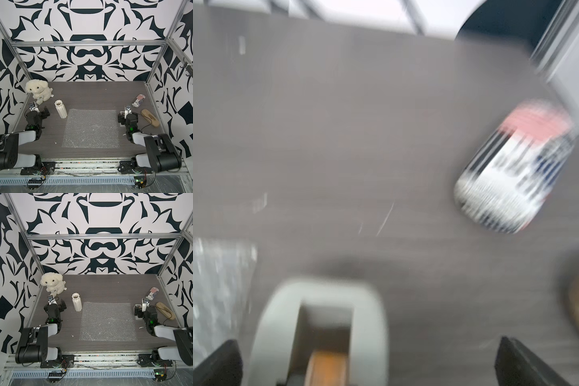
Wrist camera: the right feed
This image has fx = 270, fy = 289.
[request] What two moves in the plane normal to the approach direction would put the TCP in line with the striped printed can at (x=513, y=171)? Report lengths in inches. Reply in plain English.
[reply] Shift it 3.6 inches to the right and 0.8 inches up.
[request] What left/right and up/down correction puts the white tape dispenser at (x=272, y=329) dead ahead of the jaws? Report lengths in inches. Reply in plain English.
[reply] You'd go 1.6 inches to the left and 0.0 inches up.
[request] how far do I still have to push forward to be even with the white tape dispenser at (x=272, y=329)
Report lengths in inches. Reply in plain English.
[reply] About 0.3 inches.
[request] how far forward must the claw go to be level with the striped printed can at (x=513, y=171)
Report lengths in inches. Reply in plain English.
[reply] Close to 4.4 inches.
